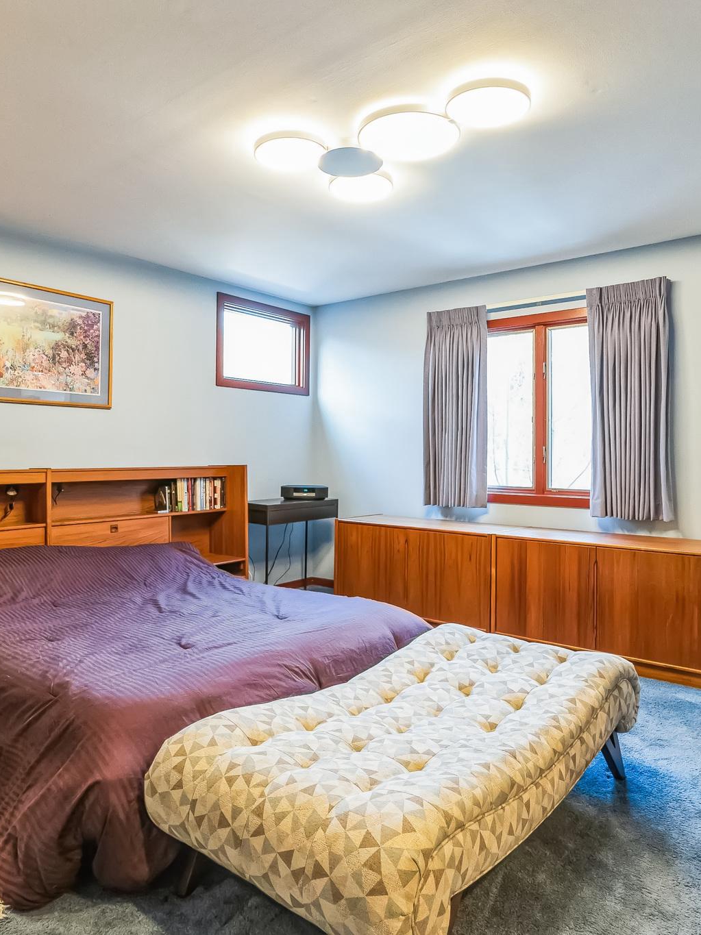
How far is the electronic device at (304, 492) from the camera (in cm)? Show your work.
Edge pixels: (280, 492), (328, 492)
Physical span ≈ 38.6 cm
Span in pixels = 328 - 280 = 48 px
Focal length ≈ 620 px
Distance from the camera = focal length × physical span / span in pixels = 620 × 38.6 / 48 = 498.6 cm
